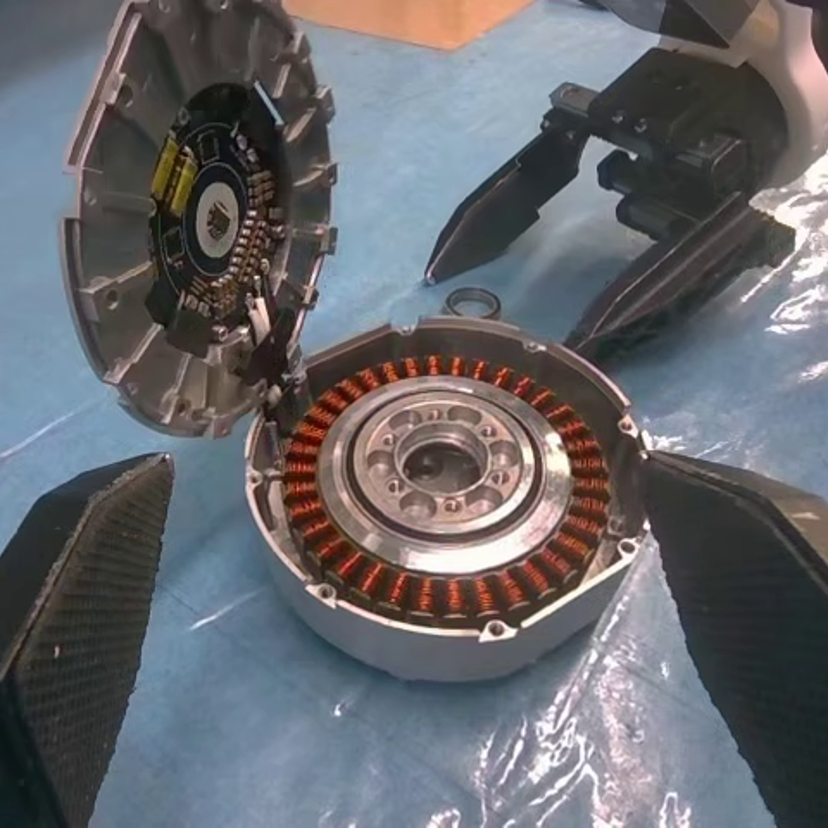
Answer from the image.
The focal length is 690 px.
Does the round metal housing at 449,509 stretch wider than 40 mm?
Yes.

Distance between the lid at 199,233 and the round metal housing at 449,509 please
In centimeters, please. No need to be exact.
8

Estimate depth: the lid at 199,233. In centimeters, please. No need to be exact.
14

